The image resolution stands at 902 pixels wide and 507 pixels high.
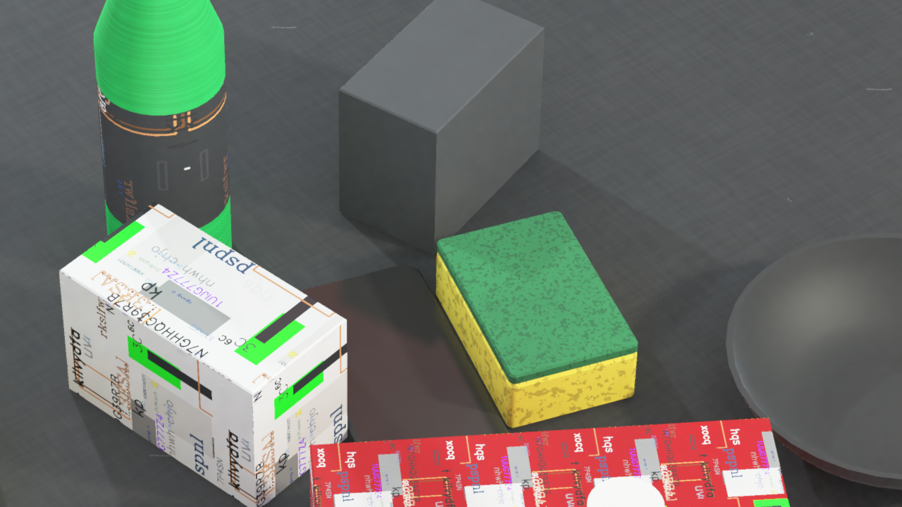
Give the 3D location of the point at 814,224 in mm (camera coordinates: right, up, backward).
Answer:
(181, 15, -1654)

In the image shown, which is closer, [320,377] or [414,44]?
[320,377]

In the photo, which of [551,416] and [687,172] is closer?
[551,416]

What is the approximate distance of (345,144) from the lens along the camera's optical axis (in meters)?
1.620

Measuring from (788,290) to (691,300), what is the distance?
55 millimetres

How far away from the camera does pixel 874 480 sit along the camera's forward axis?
4.863 feet

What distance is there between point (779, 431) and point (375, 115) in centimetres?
25.5

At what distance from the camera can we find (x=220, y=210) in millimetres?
1592

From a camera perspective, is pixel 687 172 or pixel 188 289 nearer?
pixel 188 289

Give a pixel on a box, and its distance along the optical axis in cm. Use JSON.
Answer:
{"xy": [205, 353], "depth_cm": 147.1}

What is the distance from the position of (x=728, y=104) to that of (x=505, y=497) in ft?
1.195

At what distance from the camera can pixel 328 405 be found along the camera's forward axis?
1.514 meters

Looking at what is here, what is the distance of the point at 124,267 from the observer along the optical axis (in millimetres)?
1511

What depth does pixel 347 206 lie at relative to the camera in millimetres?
1648

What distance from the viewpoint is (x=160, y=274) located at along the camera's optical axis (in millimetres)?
1507

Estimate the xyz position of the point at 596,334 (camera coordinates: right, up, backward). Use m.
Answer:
(0.067, -0.038, -1.543)

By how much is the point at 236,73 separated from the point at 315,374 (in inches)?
11.29

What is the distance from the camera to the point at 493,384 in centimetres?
155.2
